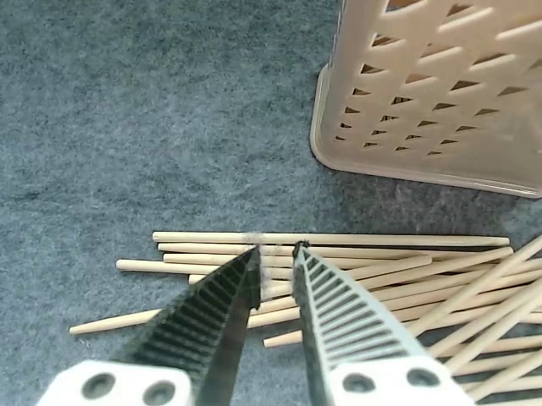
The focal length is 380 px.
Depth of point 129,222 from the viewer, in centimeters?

about 21.6 cm

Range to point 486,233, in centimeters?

about 21.2 cm

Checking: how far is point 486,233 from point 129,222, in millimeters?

about 199 mm

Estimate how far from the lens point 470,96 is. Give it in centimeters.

about 13.5 cm

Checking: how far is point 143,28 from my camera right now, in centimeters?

about 24.9 cm

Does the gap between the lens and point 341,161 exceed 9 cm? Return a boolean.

true

